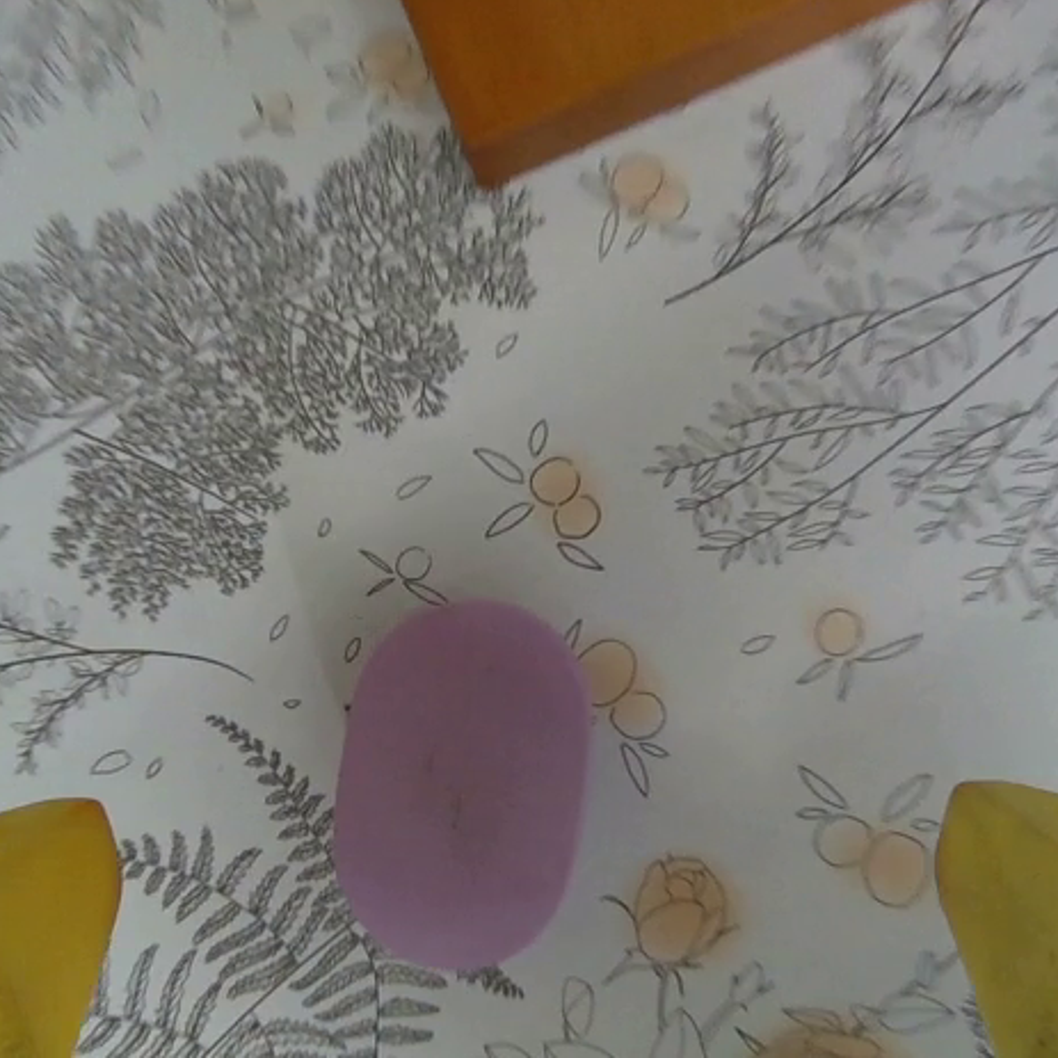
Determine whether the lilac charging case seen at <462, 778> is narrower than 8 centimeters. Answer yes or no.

Yes.

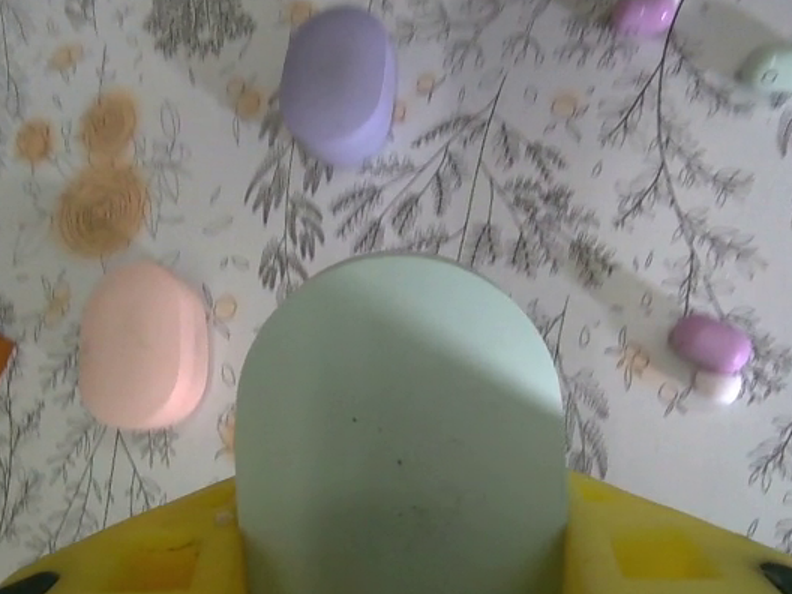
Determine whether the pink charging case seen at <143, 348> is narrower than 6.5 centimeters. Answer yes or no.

Yes.

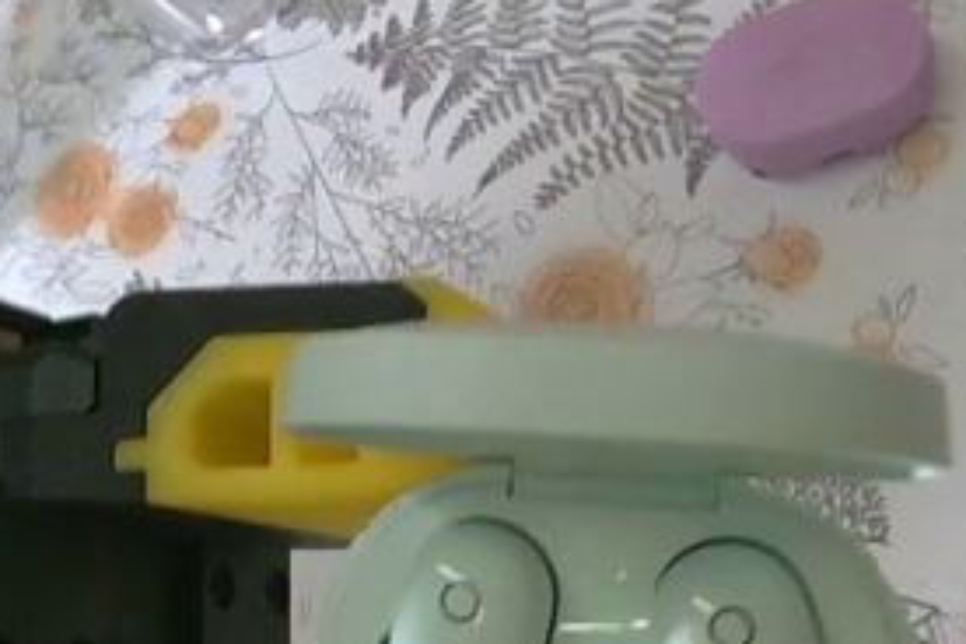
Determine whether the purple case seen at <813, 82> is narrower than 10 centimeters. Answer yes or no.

Yes.

